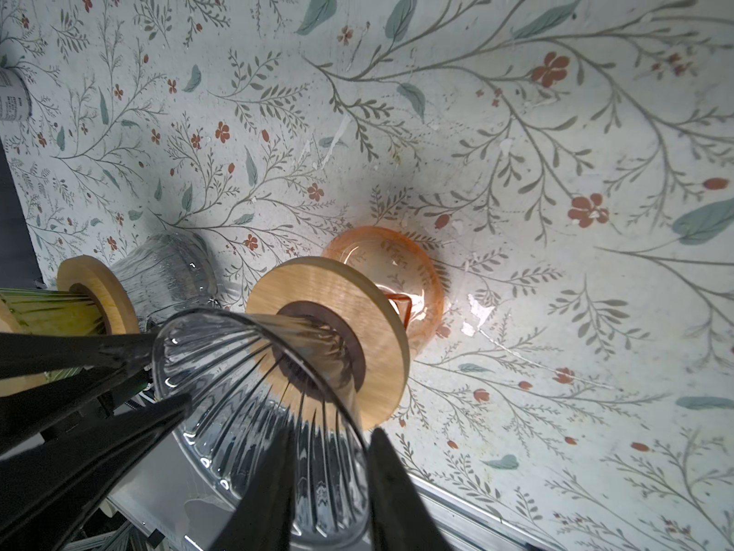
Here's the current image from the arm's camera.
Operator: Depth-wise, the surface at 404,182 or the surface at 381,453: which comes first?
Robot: The surface at 381,453, by the look of it.
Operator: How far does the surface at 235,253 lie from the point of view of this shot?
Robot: About 304 millimeters from the camera.
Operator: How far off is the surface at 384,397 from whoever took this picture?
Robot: It's 162 millimeters away.
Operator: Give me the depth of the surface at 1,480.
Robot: The surface at 1,480 sits about 70 millimeters away.
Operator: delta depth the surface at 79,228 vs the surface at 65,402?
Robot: By about 283 millimeters.
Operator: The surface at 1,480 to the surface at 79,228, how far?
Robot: Around 472 millimeters.
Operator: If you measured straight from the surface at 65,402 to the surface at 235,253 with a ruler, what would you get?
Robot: It comes to 202 millimeters.
